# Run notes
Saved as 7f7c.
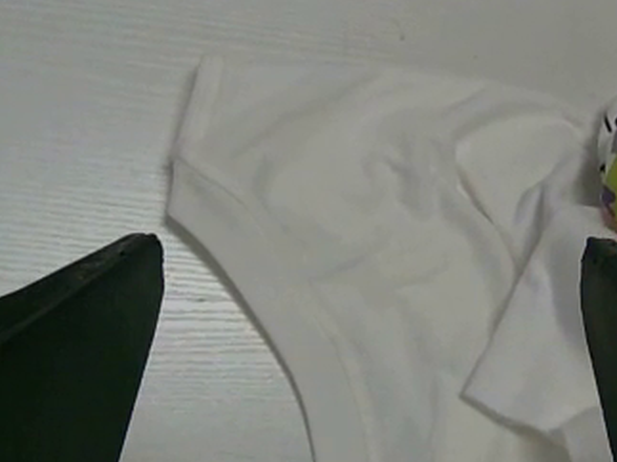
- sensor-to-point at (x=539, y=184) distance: 0.368 m
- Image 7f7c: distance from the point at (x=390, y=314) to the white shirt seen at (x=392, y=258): 0.025 m
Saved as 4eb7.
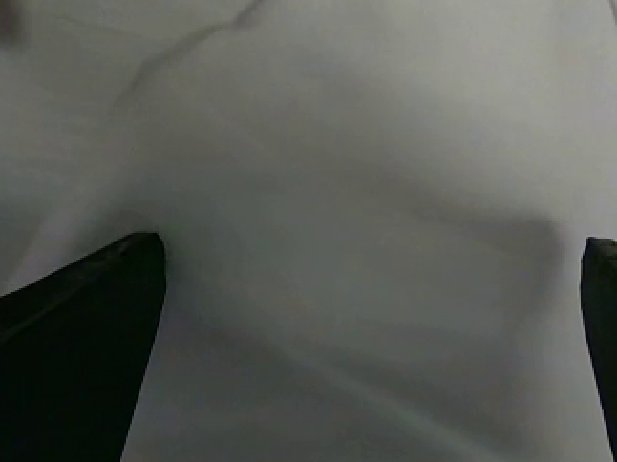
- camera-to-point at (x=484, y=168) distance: 0.156 m
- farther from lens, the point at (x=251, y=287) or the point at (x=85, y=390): the point at (x=251, y=287)
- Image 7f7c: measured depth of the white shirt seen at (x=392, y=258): 0.341 m
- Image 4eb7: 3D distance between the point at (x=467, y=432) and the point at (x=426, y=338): 0.025 m
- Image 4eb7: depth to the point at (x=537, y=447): 0.175 m
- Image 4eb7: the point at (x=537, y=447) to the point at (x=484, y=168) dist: 0.069 m
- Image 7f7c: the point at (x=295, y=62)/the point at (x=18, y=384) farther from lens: the point at (x=295, y=62)
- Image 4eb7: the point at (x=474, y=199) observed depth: 0.158 m
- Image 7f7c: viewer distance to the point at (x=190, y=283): 0.321 m
